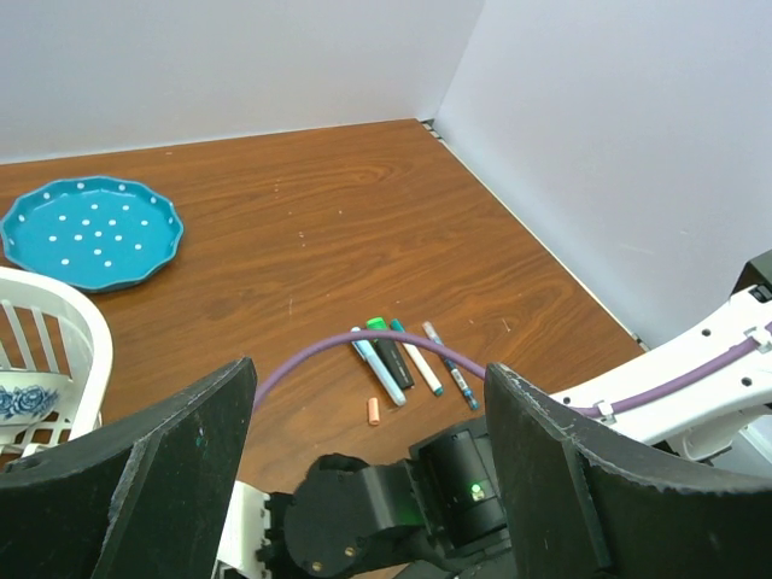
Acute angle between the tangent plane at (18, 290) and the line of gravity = 7 degrees
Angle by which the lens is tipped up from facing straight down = 43 degrees
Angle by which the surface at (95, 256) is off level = 1 degree
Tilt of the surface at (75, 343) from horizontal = 82 degrees
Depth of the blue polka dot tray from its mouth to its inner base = 15mm
